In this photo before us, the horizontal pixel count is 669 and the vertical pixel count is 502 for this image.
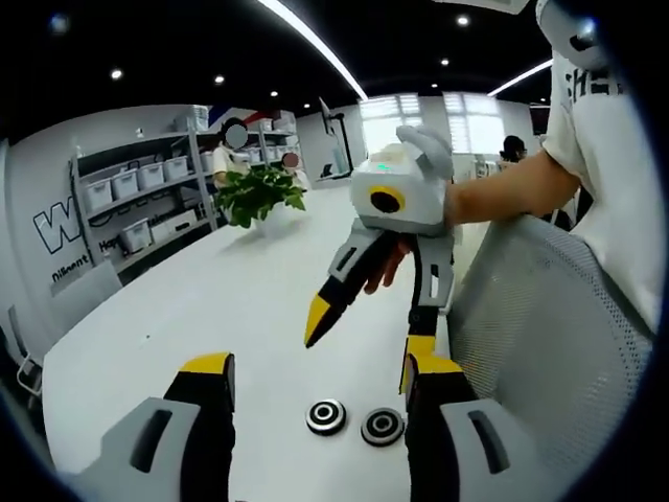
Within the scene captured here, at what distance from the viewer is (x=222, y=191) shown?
805 mm

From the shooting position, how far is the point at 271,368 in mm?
281

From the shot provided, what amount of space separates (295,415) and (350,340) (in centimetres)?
14.2

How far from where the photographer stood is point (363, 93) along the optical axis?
4.106m

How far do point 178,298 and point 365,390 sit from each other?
571mm

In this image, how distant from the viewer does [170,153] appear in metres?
2.186

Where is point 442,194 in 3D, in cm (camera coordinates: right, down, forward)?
(8.4, -4.6, 14.9)

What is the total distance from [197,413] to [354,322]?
31.5 centimetres

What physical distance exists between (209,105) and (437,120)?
5.131 meters

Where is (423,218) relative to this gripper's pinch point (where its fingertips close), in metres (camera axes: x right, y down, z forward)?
(0.067, -0.087, 0.042)

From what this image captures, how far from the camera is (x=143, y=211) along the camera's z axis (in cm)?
191.8

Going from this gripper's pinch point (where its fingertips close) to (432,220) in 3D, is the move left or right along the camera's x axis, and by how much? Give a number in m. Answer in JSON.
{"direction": "right", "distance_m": 0.074}

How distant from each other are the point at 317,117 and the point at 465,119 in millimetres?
3915

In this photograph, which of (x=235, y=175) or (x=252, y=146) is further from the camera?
(x=252, y=146)

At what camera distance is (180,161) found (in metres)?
1.854

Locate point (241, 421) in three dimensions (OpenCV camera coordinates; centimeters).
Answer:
(-11.1, 20.6, 19.9)

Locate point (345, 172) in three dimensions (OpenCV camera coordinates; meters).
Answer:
(0.140, -0.835, 2.129)

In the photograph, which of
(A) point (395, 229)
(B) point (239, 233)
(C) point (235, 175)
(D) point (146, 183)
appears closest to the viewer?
(A) point (395, 229)

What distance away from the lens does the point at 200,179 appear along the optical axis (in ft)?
7.100

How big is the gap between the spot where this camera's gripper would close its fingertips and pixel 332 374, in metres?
0.174

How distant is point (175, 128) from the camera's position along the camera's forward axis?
2.072 meters

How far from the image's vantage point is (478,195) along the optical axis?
0.777 ft

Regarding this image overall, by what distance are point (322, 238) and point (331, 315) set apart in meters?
0.557

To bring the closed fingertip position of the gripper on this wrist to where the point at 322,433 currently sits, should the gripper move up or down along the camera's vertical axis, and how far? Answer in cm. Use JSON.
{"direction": "down", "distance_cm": 12.9}

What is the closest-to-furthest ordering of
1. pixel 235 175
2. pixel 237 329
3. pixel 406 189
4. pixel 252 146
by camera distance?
pixel 406 189
pixel 237 329
pixel 235 175
pixel 252 146

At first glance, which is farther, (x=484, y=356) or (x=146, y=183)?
(x=146, y=183)

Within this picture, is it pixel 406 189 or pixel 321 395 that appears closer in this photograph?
pixel 406 189
